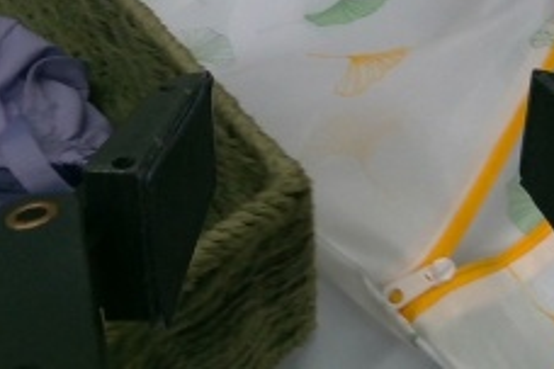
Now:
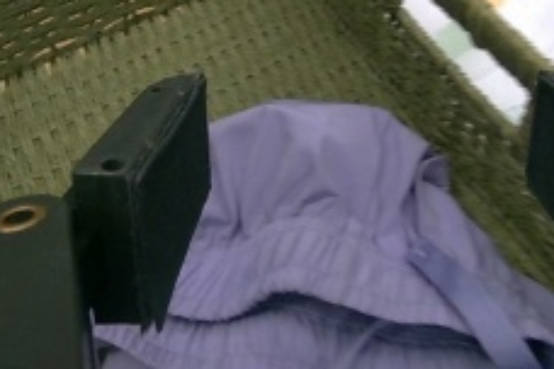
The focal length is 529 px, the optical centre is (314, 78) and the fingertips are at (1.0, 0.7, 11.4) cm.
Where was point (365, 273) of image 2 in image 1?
out of view
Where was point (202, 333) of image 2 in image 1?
out of view
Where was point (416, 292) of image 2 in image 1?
out of view
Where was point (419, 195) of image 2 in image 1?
[29, 84]
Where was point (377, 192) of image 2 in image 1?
out of view
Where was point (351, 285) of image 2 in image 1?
out of view
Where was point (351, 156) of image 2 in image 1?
out of view
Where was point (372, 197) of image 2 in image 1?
out of view
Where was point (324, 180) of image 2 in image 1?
out of view
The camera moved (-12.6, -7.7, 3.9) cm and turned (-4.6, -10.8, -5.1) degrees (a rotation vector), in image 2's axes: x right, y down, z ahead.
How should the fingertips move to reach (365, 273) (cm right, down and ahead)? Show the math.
In image 1: out of view, so can't triangulate
Depth ~ 19.1 cm
Right of the camera = (x - centre x) * depth / focal length = (365 - 314) * 19.1 / 529 = 1.8 cm
Down from the camera = (y - centre y) * depth / focal length = (273 - 78) * 19.1 / 529 = 7.0 cm
From the fingertips = (right, down, depth) - fingertips = (1.8, 7.0, 19.1) - (1.0, 0.7, 11.4) = (0.8, 6.3, 7.7) cm
Would the fingertips close on that exact spot? no
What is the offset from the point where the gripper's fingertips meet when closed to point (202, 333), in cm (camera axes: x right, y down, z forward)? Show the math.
In image 1: out of view, so can't triangulate
Depth ~ 19.5 cm
Right of the camera = (x - centre x) * depth / focal length = (202 - 314) * 19.5 / 529 = -4.1 cm
Down from the camera = (y - centre y) * depth / focal length = (333 - 78) * 19.5 / 529 = 9.4 cm
From the fingertips = (right, down, depth) - fingertips = (-4.1, 9.4, 19.5) - (1.0, 0.7, 11.4) = (-5.1, 8.7, 8.1) cm
Would the fingertips close on that exact spot? no
